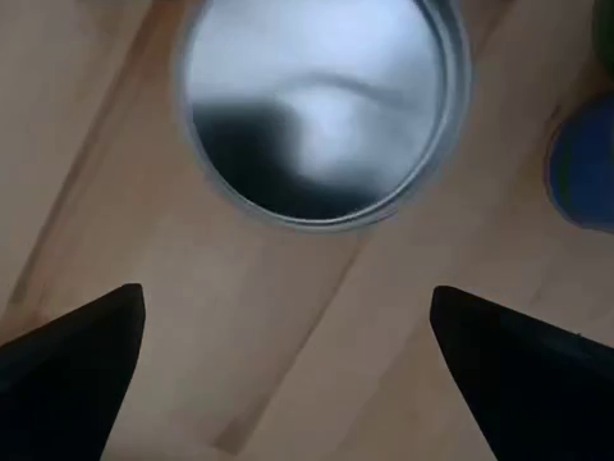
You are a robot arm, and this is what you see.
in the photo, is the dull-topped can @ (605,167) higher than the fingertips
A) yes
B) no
A
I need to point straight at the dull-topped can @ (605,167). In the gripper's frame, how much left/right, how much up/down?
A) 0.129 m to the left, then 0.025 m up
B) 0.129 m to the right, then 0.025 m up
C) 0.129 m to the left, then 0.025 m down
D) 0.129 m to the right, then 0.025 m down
B
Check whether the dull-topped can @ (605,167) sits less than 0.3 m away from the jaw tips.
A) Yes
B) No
A
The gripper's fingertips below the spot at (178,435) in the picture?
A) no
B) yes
A
